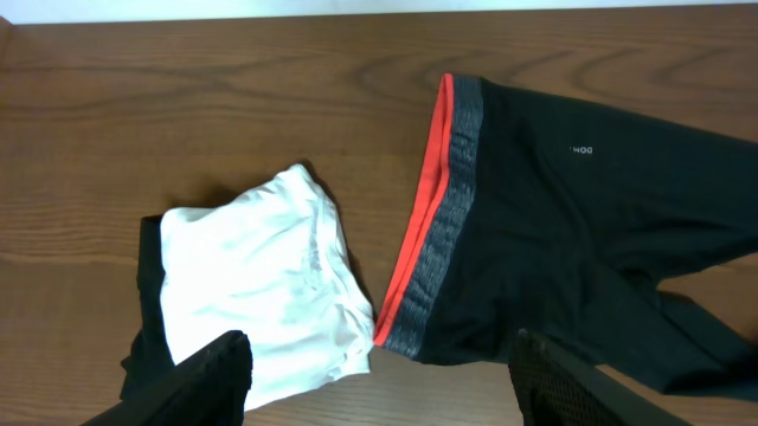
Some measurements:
What forward advance puts the fingertips level with the white cloth garment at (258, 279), in centimeters?
Answer: 25.2
Relative to the gripper, is the white cloth garment on the left? (yes/no)
Answer: yes
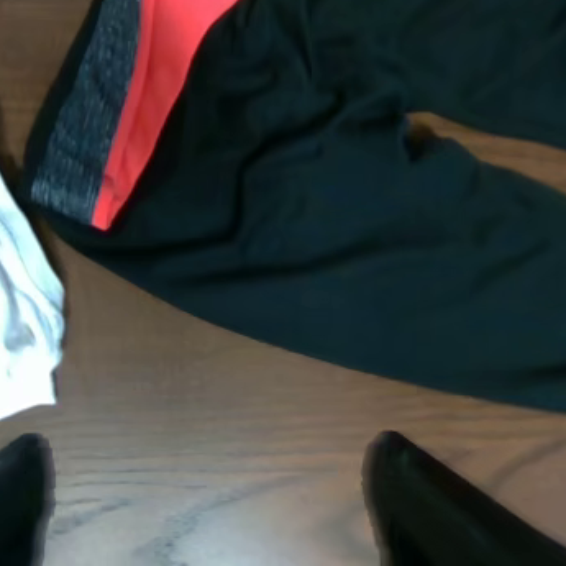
What forward advance puts the fingertips level with the black fabric at (322, 230), in centimeters?
Answer: 25.9
Relative to the gripper, is the black fabric at (322, 230) on the left? (yes/no)
Answer: no
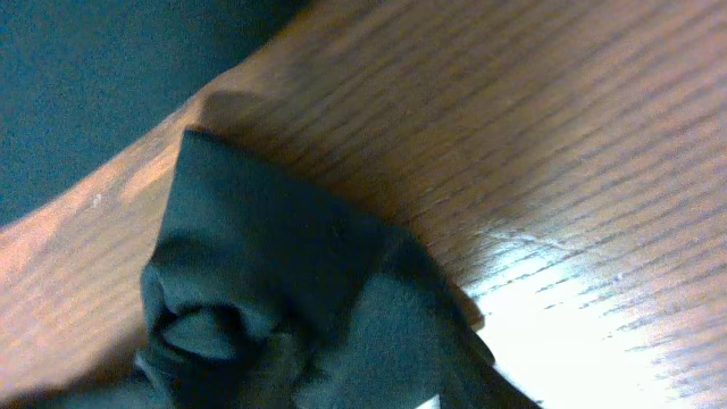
What forward advance puts the fingertips level with the black fabric garment at (307, 318), in centimeters?
Answer: 1.2
Relative to the gripper, is the black fabric garment at (307, 318) on the left? (yes/no)
Answer: yes
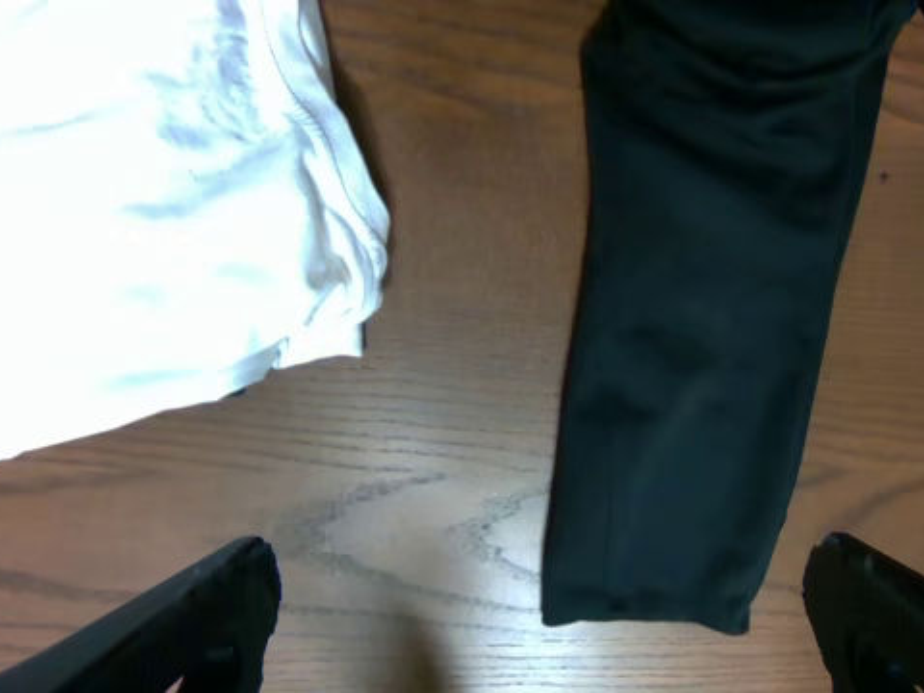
What forward advance puts the fingertips level with the white garment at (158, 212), in centimeters?
Answer: 15.8
Relative to the gripper, is the black trousers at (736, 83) on the left? (yes/no)
Answer: no
